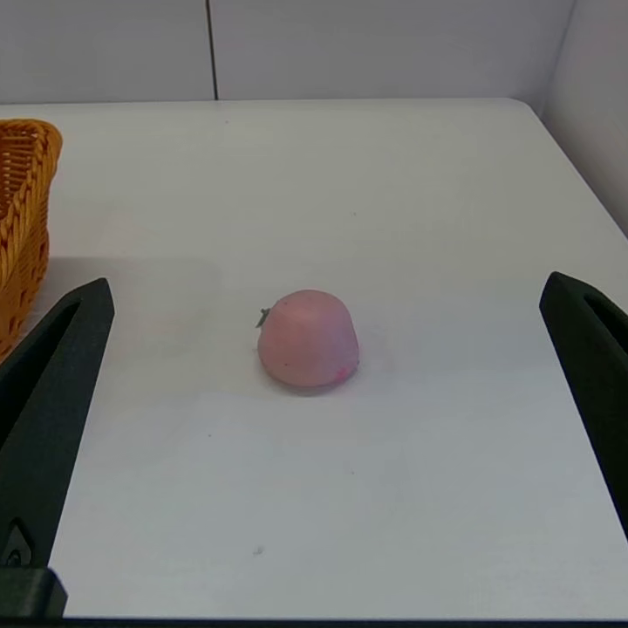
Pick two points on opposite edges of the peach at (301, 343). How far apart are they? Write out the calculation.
Actual size ≈ 5.7 cm
Edge pixels: (258, 357), (354, 328)
Apparent size = √((354 − 258)² + (357 − 328)²) = 100 px
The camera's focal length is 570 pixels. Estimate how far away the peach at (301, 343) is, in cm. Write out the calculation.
Distance = focal length × actual size / apparent size = 570 × 5.7 / 100 = 32.5 cm
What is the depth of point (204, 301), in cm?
38.7
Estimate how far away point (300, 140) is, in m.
0.575
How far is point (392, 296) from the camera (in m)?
0.386
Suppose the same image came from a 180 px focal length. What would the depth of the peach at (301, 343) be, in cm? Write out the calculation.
Distance = focal length × actual size / apparent size = 180 × 5.7 / 100 = 10.3 cm
